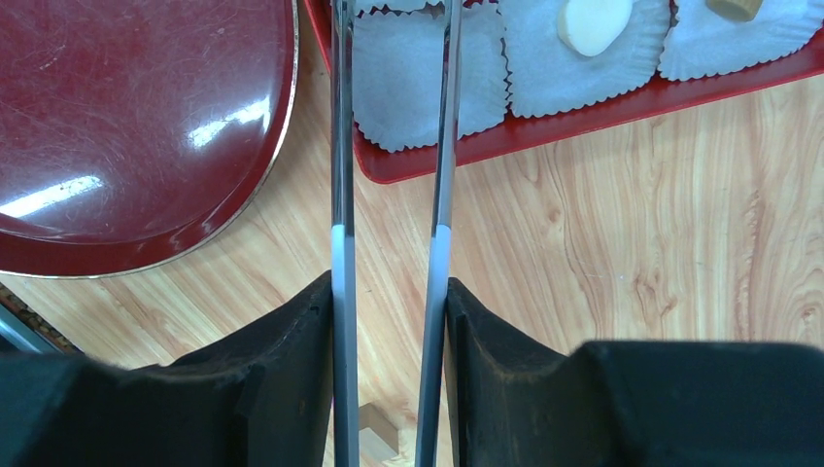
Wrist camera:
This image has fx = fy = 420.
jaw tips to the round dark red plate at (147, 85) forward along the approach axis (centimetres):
12
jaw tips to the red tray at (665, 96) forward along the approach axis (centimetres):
10
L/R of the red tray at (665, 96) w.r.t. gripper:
right
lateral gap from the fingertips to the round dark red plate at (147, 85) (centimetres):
left: 14
